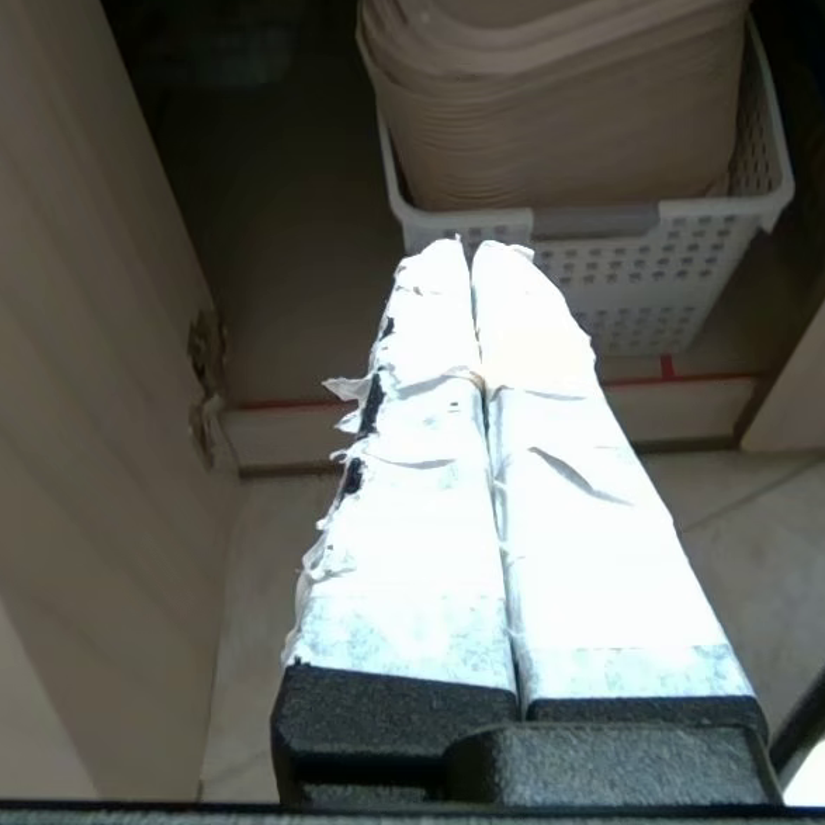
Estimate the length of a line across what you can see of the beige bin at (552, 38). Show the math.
Real span ≈ 22.0 cm
Endpoints: (363, 55), (742, 23)
Span in pixels = √((742 - 363)² + (55 - 23)²) = 380 px
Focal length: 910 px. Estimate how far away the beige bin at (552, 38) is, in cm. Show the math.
Distance from the camera = focal length × real span / span in pixels = 910 × 22.0 / 380 = 52.7 cm
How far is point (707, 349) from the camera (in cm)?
72.7
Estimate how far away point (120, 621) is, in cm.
47.4
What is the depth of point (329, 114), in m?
0.904
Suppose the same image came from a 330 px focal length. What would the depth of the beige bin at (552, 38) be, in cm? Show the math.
Distance from the camera = focal length × real span / span in pixels = 330 × 22.0 / 380 = 19.1 cm
